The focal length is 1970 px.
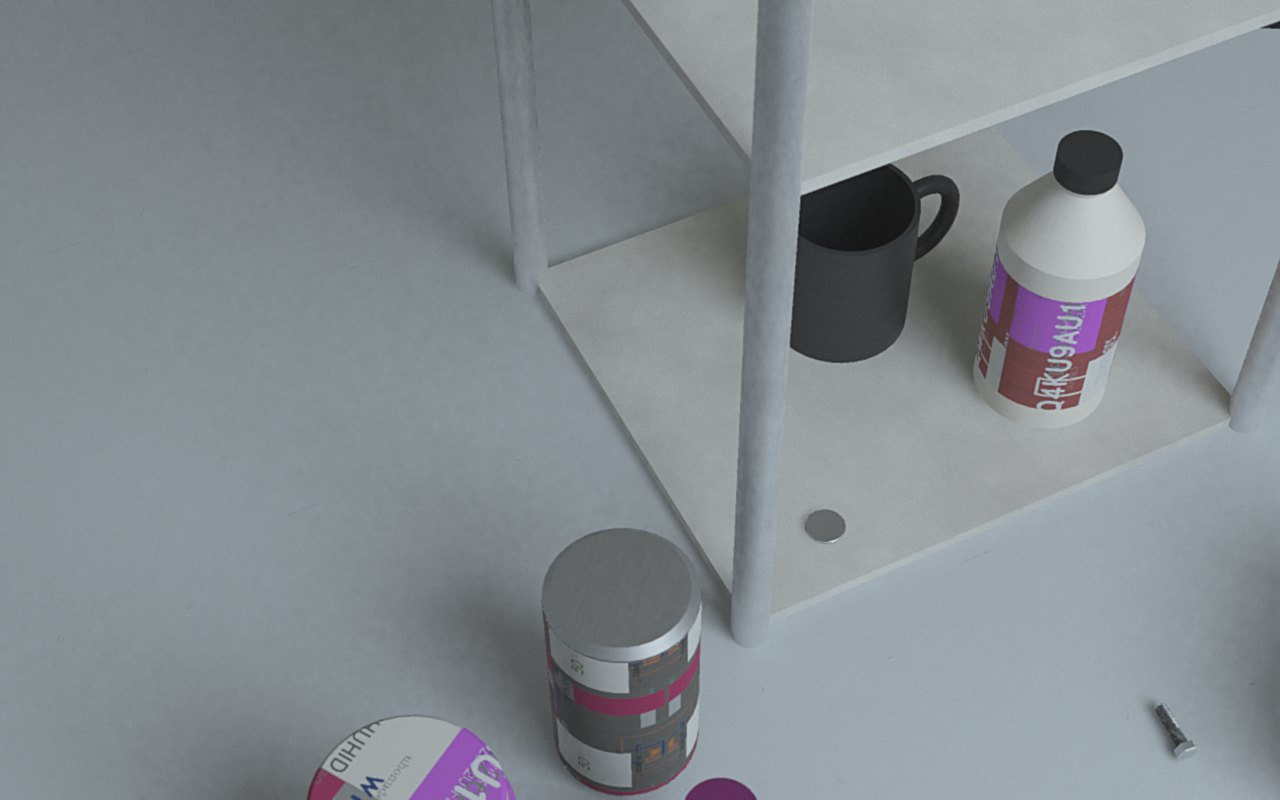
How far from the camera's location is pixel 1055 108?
1166mm

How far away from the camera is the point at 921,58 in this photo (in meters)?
0.76

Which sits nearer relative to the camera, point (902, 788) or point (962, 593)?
point (902, 788)

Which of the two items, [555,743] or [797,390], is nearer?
[555,743]

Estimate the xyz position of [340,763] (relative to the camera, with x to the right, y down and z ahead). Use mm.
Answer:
(-114, 139, 750)

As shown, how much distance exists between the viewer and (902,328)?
1047 millimetres

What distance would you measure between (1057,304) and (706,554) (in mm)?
206

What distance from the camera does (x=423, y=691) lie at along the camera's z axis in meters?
0.92

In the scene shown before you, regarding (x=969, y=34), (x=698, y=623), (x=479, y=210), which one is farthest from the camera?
(x=479, y=210)

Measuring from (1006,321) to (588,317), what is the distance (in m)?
0.23

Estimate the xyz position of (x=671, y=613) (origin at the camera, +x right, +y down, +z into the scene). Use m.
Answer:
(0.013, 0.087, 0.801)

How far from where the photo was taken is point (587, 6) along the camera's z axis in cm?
123.0

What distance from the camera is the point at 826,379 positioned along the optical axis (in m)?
1.03

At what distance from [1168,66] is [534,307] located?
422mm

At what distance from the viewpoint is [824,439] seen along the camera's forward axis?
100.3 centimetres

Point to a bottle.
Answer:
(1059, 287)

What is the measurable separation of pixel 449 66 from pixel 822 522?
0.40m

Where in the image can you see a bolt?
(1176, 733)

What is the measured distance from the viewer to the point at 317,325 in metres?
1.06
